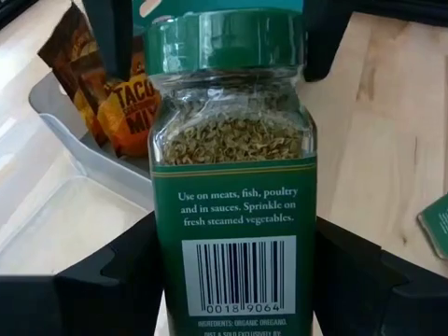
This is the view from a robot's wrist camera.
(1) As seen in the frame, should the green-lidded spice jar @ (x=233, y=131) be carried up or down to reach the barcode?
Solution: down
(2) Would a finger opening of 6 cm be too small for the barcode? Yes or no?
Solution: no
